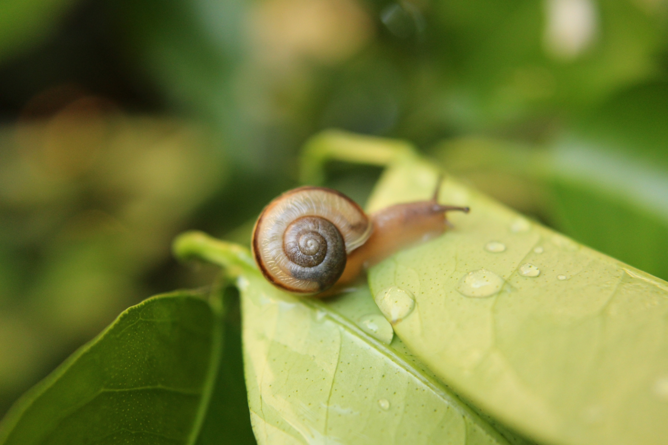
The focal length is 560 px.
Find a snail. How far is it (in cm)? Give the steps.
Position in the image: (335, 236)
Endpoints: (253, 250), (467, 210)
Apparent span = sqrt((467 - 253)^2 + (250 - 210)^2) = 218 px
Real span ≈ 2.6 cm
Distance from the camera = focal length * real span / apparent span = 560 * 2.6 / 218 = 6.7 cm
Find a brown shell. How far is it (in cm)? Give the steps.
Position in the image: (296, 212)
Endpoints: (260, 268), (357, 205)
Apparent span = sqrt((357 - 260)^2 + (268 - 205)^2) = 116 px
Real span ≈ 1.4 cm
Distance from the camera = focal length * real span / apparent span = 560 * 1.4 / 116 = 6.8 cm
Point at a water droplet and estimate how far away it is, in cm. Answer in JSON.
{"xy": [480, 283], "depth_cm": 5.3}
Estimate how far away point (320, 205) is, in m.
0.068
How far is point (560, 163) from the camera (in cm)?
8.7
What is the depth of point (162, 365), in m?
0.056
